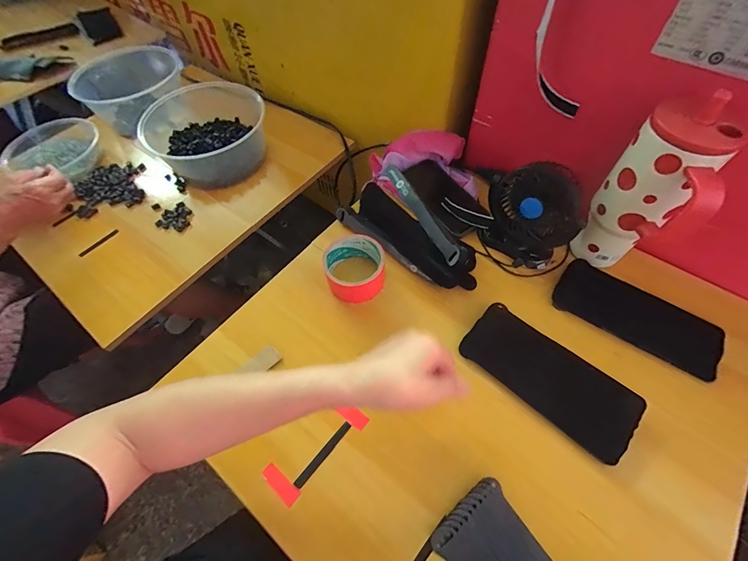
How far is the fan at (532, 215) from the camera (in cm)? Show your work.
Edges: (532, 162), (532, 268)
Real size ≈ 14.7 cm
Size in pixels = 268 - 162 = 106 px
Focal length ≈ 340 px
Depth = focal length × real size / size in pixels = 340 × 14.7 / 106 = 47.2 cm
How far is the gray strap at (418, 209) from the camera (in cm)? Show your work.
Edges: (388, 165), (458, 261)
Real size ≈ 17.4 cm
Size in pixels = √((458 - 388)² + (261 - 165)²) = 119 px
Depth = focal length × real size / size in pixels = 340 × 17.4 / 119 = 49.7 cm
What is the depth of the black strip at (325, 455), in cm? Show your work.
Edges: (349, 423), (295, 487)
Real size ≈ 9.4 cm
Size in pixels = √((349 - 295)² + (487 - 423)²) = 84 px
Depth = focal length × real size / size in pixels = 340 × 9.4 / 84 = 38.0 cm
